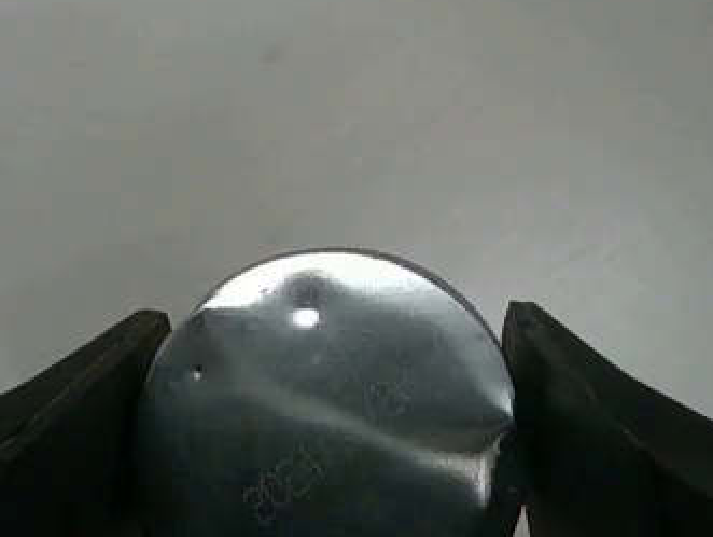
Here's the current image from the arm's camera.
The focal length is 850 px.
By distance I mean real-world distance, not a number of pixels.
If I drew a straight line from the spot at <231, 147> to the spot at <203, 87>, how long would it be? Use a full sentence.

The real-world distance between the spot at <231, 147> and the spot at <203, 87> is approximately 4cm.

Give the 3D distance separating the spot at <455, 70> and the spot at <87, 255>. Use a full sentence.

As the crow flies, the spot at <455, 70> to the spot at <87, 255> is 18cm.

Please estimate how far the spot at <74, 65> lies from the spot at <487, 218>. Use a full sentence.

Measured point to point, the spot at <74, 65> and the spot at <487, 218> are 21cm apart.

please estimate depth for the spot at <343, 54>
Use a full sentence.

Judging by eye, the spot at <343, 54> is 39cm from the camera.

Camera-to-spot at <231, 147> range? Use a full sentence.

The range from the camera to the spot at <231, 147> is 38cm.

Check whether the distance from the camera to the spot at <487, 218> exceeds 90cm. True or false?

false

